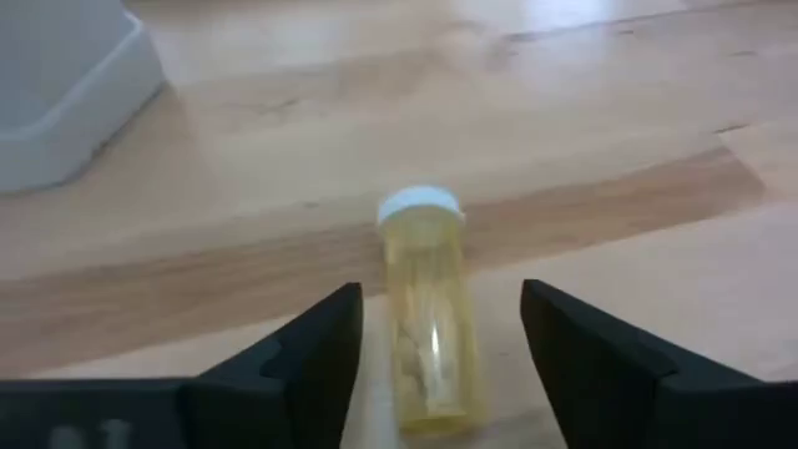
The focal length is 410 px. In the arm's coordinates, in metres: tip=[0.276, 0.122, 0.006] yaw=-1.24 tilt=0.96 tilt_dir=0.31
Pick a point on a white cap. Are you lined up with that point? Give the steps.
White cap: pixel (420, 200)
Where the gripper would land, going straight down: (438, 306)
Error right in the picture ≈ -0.005 m
Error up in the picture ≈ 0.027 m
Picture right, in the arm's axes = (cos(yaw), sin(yaw)) = (cos(-1.24), sin(-1.24)) = (0.325, -0.946)
Picture up, in the arm's axes = (-sin(yaw), cos(yaw)) = (0.946, 0.325)
Move = error right · picture right + error up · picture up = -0.005 · (0.325, -0.946) + 0.027 · (0.946, 0.325) = (0.024, 0.014) m
New position = tip + move = (0.276, 0.122) + (0.024, 0.014) = (0.300, 0.136) m
Distance to move = √(0.024² + 0.014²) = 0.028 m
Lined up (within 0.02 m)? 0.028 ≥ 0.02, so no
